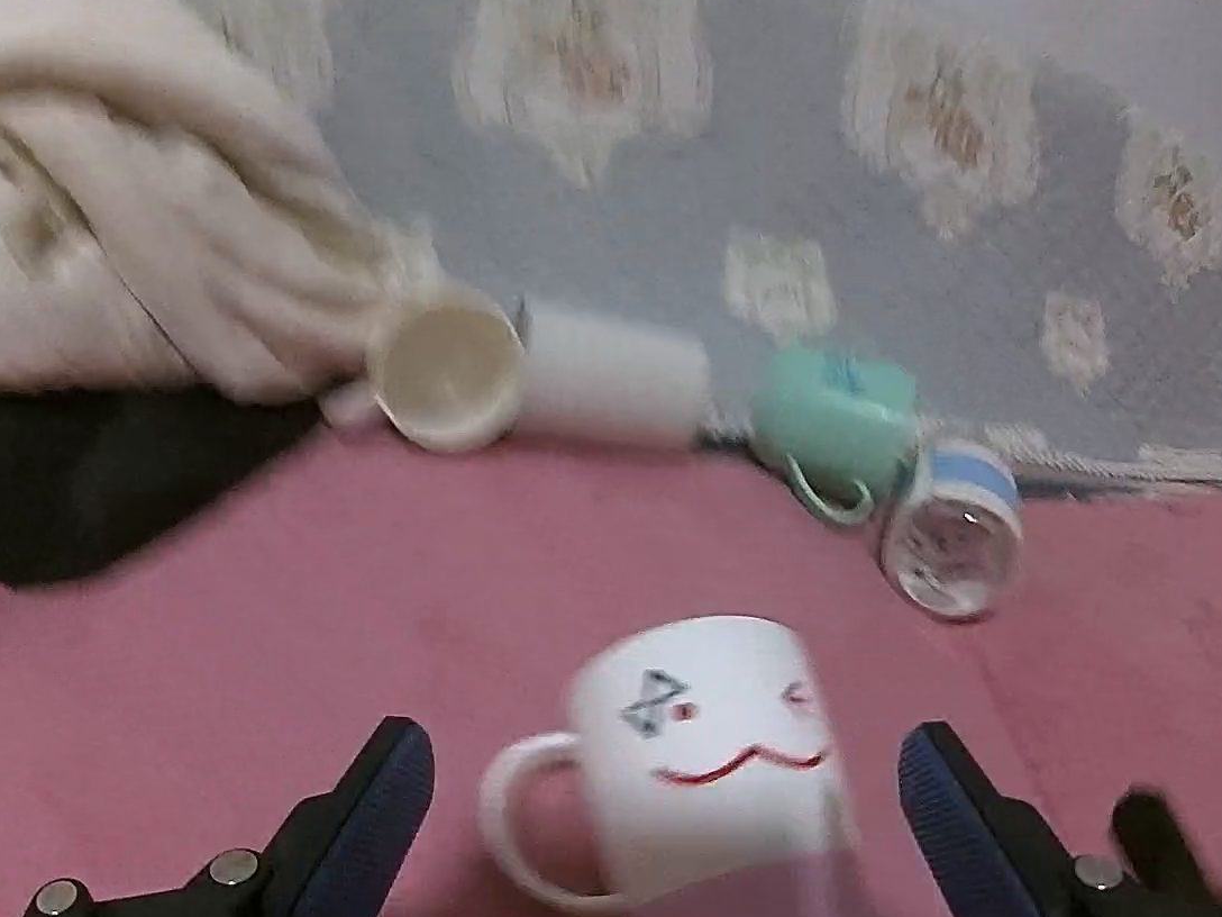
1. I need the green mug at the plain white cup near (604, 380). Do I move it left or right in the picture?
left
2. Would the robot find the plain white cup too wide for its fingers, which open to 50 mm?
yes
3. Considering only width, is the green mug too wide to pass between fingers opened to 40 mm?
yes
